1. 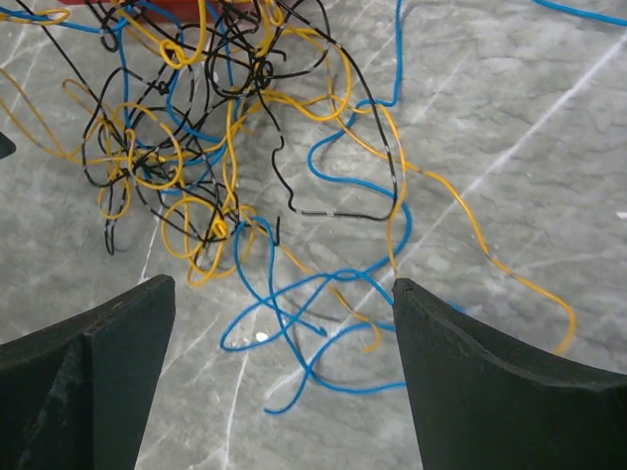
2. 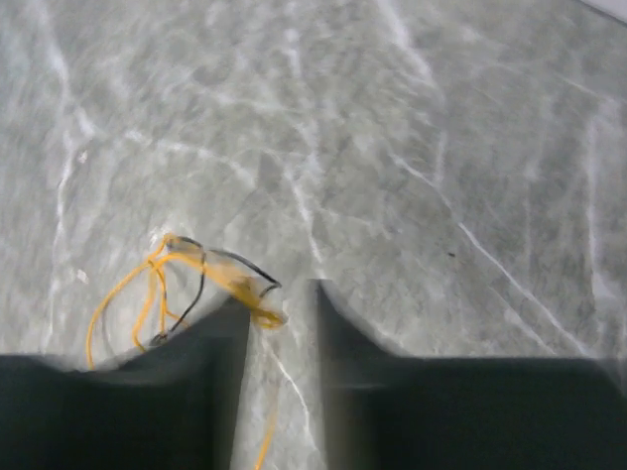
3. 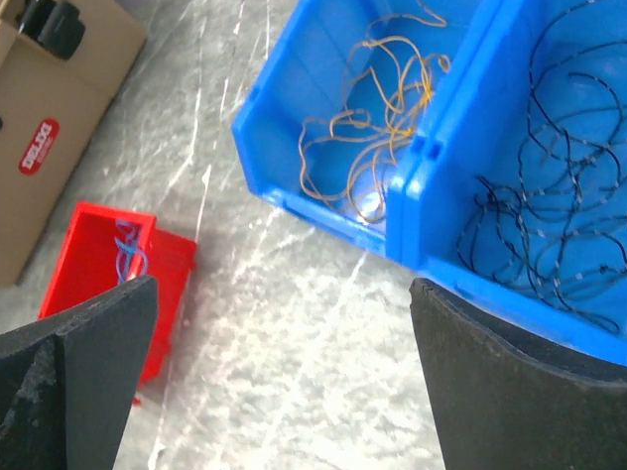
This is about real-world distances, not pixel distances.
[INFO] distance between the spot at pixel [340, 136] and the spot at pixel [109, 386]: 13.6 in
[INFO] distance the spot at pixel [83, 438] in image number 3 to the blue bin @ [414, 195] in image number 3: 8.3 in
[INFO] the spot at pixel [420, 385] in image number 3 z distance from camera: 13.2 in
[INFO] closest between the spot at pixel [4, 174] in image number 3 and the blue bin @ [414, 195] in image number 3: The blue bin @ [414, 195] in image number 3
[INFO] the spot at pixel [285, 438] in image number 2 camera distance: 9.5 in
